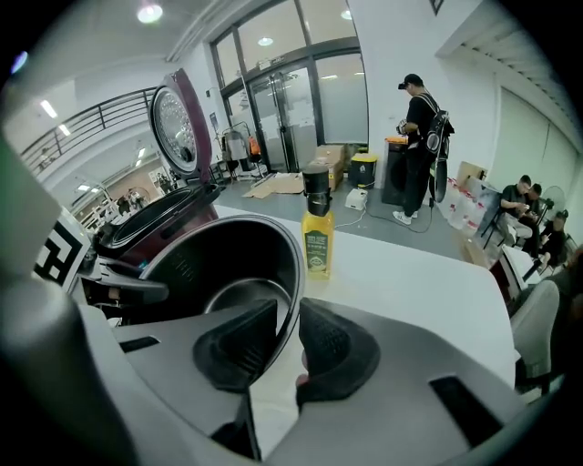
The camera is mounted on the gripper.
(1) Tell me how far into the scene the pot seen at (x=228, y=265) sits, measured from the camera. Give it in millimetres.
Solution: 202 millimetres.
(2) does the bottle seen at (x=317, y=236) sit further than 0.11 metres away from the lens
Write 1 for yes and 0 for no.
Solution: 1
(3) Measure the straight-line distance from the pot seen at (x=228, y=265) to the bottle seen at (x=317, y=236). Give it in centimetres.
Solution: 14.4 centimetres.
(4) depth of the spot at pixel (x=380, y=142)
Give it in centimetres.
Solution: 184.5 centimetres.
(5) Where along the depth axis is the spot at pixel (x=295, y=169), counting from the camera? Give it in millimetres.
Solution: 3233 millimetres.
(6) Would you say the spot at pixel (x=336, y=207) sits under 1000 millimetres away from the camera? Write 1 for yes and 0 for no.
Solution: 0
